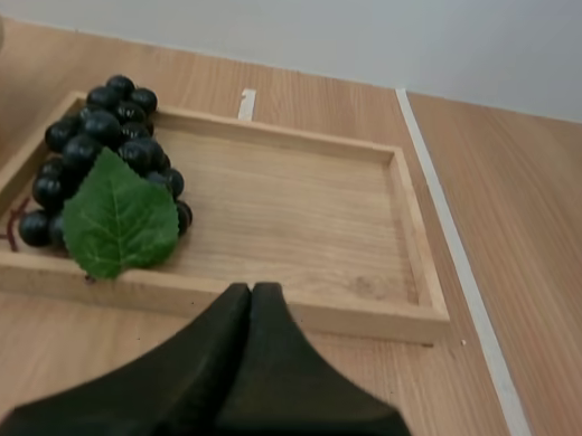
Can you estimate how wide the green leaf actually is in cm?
~5.4 centimeters
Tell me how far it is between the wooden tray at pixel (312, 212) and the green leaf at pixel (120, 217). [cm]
~12.9 centimeters
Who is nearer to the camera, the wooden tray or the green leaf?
the green leaf
